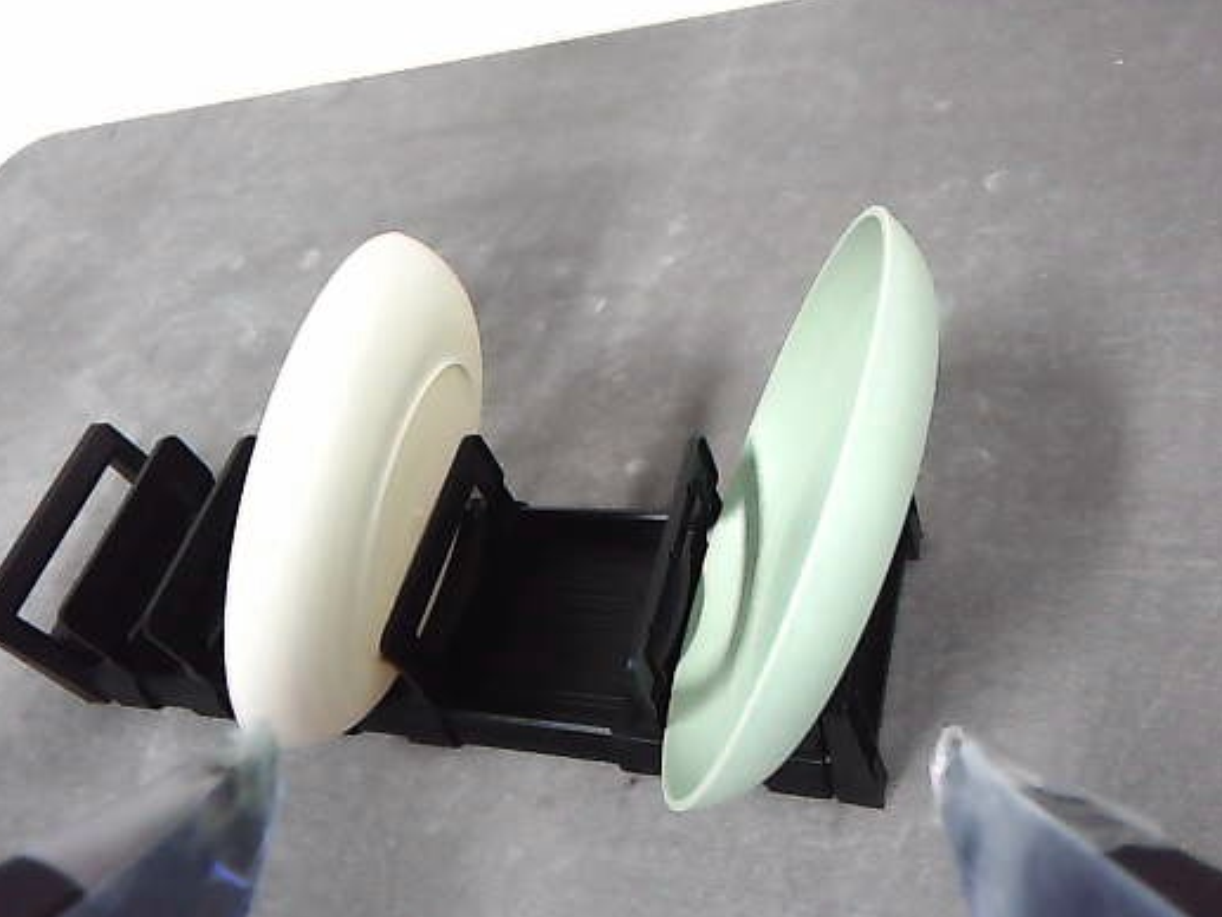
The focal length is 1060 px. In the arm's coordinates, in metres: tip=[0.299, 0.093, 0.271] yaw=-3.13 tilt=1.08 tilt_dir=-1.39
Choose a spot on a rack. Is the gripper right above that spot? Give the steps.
Rack: at (544, 627)
Going straight down, the gripper lands: below the image
Error right in the image ≈ -0.104 m
Error up in the image ≈ 0.207 m
Image right, in the arm's axes = (cos(yaw), sin(yaw)) = (cos(-3.13), sin(-3.13)) = (-1.000, -0.012)
Image up, in the arm's axes = (-sin(yaw), cos(yaw)) = (0.012, -1.000)
Move = error right × image right + error up × image up = -0.104 × (-1.000, -0.012) + 0.207 × (0.012, -1.000) = (0.106, -0.206) m
New position = tip + move = (0.299, 0.093) + (0.106, -0.206) = (0.405, -0.113) m
Distance to move = √(0.106² + (-0.206)²) = 0.232 m
Lined up (within 0.02 m)? 0.232 ≥ 0.02, so no
